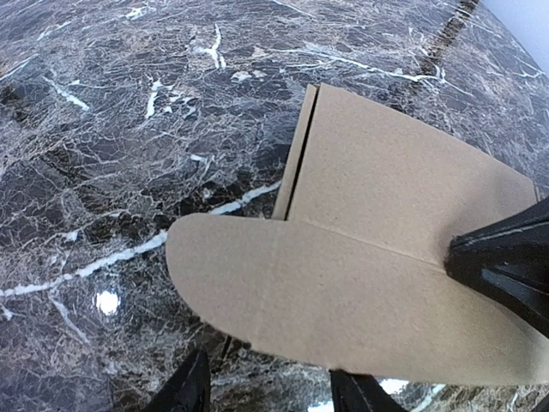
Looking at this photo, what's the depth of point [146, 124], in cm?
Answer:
18.9cm
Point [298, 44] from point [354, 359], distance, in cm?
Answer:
25.4cm
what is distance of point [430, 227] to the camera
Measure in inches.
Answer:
4.6in
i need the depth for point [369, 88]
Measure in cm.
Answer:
23.0cm
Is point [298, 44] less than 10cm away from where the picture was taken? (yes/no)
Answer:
No
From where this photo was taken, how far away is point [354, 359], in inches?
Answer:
3.3in
